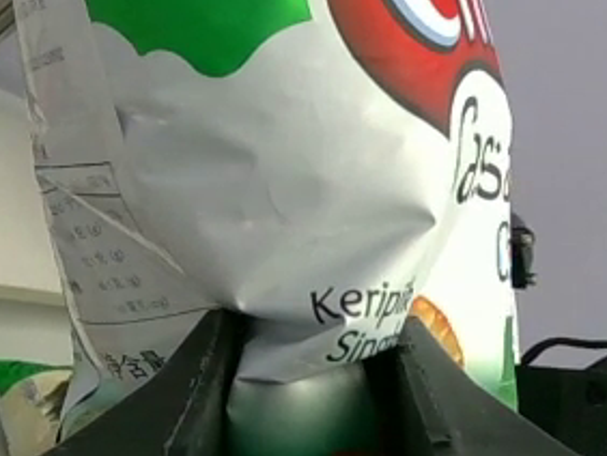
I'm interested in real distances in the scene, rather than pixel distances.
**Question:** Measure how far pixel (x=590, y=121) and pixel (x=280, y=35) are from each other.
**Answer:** About 855 mm.

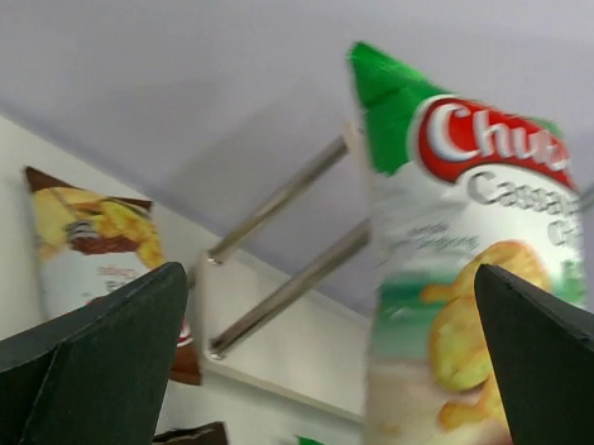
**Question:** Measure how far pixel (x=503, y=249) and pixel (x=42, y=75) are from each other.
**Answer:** About 654 mm.

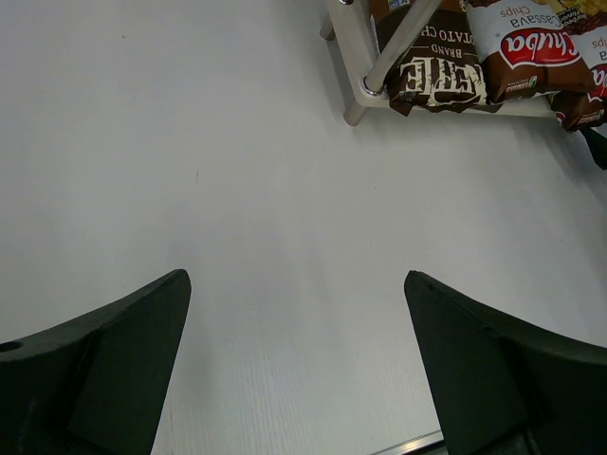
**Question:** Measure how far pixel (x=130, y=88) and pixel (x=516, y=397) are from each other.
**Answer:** About 476 mm.

